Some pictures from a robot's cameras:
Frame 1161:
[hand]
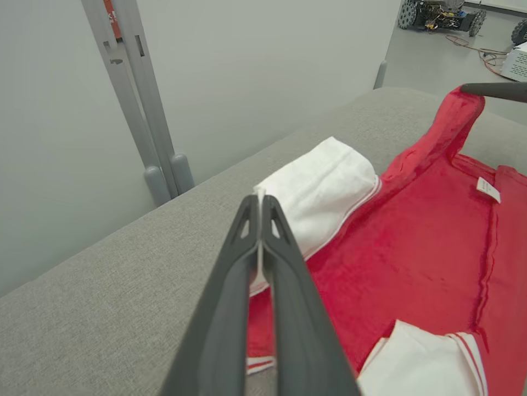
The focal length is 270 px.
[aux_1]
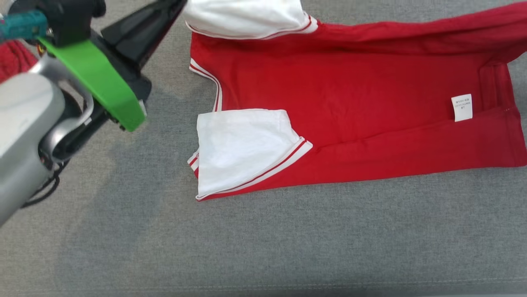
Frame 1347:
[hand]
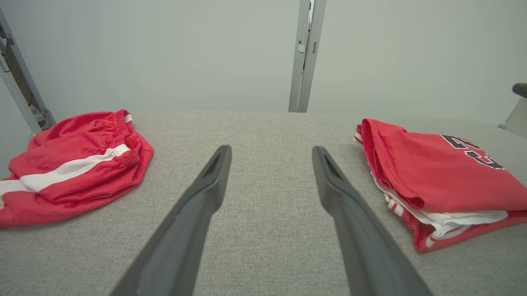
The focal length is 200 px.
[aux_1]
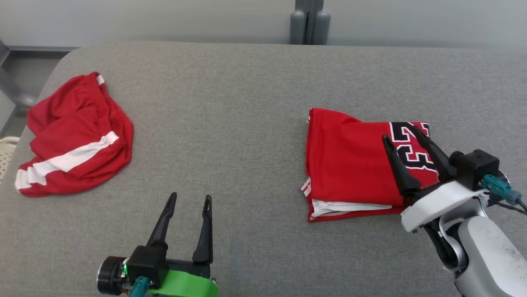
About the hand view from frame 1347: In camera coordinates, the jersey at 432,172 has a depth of 255 mm.
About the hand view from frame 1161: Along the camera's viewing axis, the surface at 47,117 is 406 mm out.
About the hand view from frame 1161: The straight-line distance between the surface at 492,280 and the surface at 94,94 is 609 mm.
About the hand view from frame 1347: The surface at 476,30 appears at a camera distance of 665 mm.
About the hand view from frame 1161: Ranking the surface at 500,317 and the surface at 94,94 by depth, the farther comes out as the surface at 94,94.
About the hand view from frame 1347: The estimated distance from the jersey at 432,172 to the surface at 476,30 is 806 mm.
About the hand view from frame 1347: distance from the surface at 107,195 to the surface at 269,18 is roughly 654 mm
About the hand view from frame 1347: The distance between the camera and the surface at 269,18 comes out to 645 mm.
